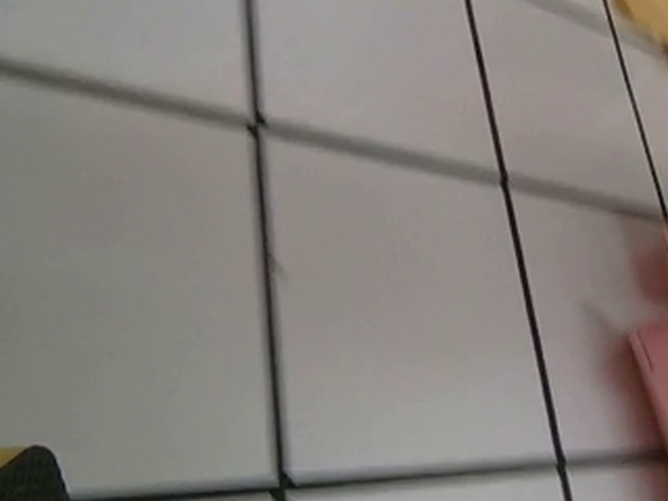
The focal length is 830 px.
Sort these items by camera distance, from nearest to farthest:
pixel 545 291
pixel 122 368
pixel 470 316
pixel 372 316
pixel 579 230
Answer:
pixel 122 368 < pixel 372 316 < pixel 470 316 < pixel 545 291 < pixel 579 230

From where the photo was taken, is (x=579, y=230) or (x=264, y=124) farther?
(x=579, y=230)

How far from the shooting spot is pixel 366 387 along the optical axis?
0.756ft

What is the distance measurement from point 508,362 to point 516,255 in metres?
0.041

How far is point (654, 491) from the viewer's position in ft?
0.916

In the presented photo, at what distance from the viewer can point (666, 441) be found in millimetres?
291

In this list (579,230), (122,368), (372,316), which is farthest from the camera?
(579,230)

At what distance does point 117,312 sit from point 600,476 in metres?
0.163

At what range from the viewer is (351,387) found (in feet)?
0.747

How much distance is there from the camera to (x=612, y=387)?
0.286 metres

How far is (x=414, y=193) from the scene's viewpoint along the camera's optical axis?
267mm

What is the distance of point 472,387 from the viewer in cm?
25.1

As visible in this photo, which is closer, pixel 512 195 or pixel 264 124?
pixel 264 124

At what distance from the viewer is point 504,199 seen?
0.291m

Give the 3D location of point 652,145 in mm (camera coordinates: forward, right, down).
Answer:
(364, 147, -48)

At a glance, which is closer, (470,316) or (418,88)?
(470,316)

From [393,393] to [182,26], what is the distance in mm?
120

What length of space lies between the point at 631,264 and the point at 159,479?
207mm

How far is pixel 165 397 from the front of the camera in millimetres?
199

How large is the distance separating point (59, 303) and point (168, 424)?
0.119ft

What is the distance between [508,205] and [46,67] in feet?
0.517

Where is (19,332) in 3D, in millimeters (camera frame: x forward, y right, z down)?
(187, -66, 17)

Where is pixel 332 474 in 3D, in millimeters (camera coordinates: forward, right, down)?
(215, 0, 56)
